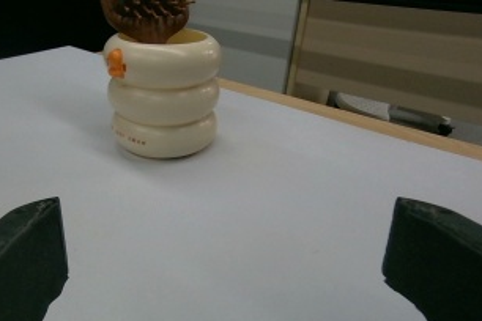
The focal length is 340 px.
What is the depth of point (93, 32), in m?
1.25
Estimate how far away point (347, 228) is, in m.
0.25
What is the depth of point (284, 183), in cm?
29.2
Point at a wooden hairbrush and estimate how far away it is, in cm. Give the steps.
Pixel: (148, 19)
Edges: (109, 22), (186, 22)
Apparent size = 186 - 109 = 77 px
Real size ~ 6.8 cm
Distance from the camera = focal length * real size / apparent size = 340 * 6.8 / 77 = 30.0 cm
